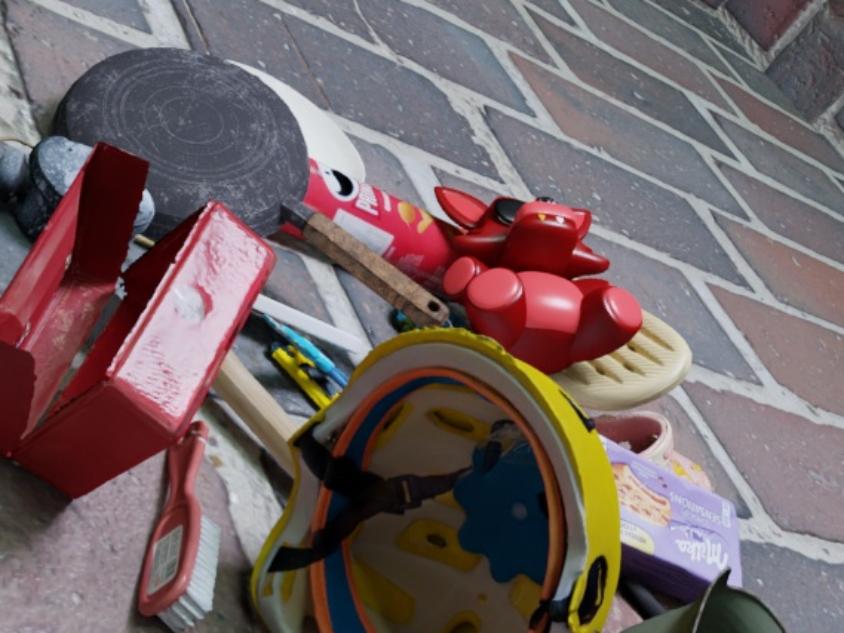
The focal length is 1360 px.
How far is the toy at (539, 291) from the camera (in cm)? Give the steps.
Opposite edges: (443, 292), (631, 294)
True size: about 16.3 cm
Apparent size = sqrt((631 - 443)^2 + (294 - 292)^2) = 188 px
Depth = focal length * true size / apparent size = 1360 * 16.3 / 188 = 117.9 cm
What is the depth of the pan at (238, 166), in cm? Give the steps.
Opposite edges: (61, 101), (446, 321)
True size: about 34.5 cm
Apparent size = sqrt((446 - 61)^2 + (321 - 101)^2) = 443 px
Depth = focal length * true size / apparent size = 1360 * 34.5 / 443 = 105.9 cm
